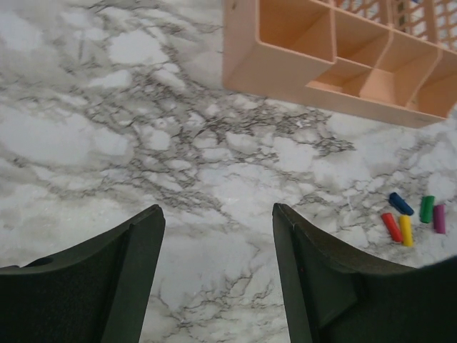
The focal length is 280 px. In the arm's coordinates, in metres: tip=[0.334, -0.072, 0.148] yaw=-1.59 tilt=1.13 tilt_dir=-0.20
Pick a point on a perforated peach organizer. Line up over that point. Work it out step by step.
Perforated peach organizer: pixel (376, 60)
Going straight down, the gripper lands at: (173, 222)
Gap right in the image ≈ 0.208 m
Gap up in the image ≈ 0.181 m
Image right, in the arm's axes = (cos(yaw), sin(yaw)) = (cos(-1.59), sin(-1.59)) = (-0.019, -1.000)
Image up, in the arm's axes = (-sin(yaw), cos(yaw)) = (1.000, -0.019)
Move = gap right × image right + gap up × image up = 0.208 × (-0.019, -1.000) + 0.181 × (1.000, -0.019) = (0.177, -0.211) m
Goal = tip + move = (0.334, -0.072) + (0.177, -0.211) = (0.511, -0.283) m
Distance to move = √(0.177² + (-0.211)²) = 0.275 m
Lined up to begin with (within 0.02 m)? 0.275 ≥ 0.02, so no
